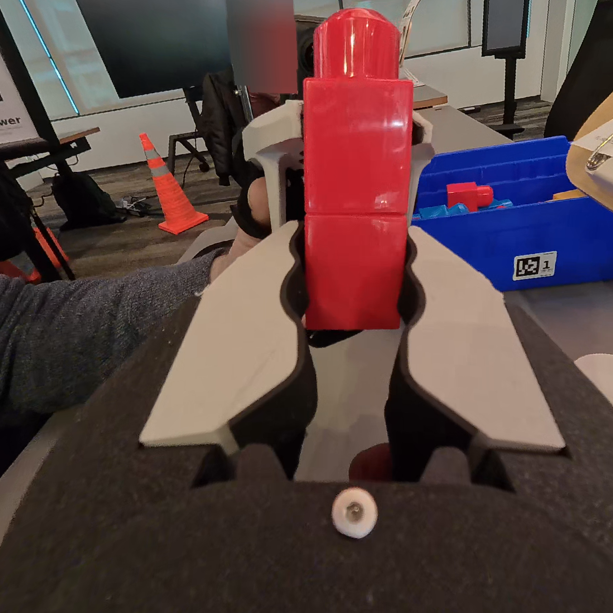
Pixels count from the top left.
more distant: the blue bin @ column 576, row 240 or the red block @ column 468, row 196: The red block
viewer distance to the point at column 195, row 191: 376.4 cm
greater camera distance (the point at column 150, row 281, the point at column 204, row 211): The point at column 204, row 211
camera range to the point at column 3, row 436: 38.0 cm
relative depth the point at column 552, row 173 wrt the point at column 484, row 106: -380.4 cm
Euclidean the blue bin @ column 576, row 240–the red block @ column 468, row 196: 16.2 cm
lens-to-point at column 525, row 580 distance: 4.5 cm
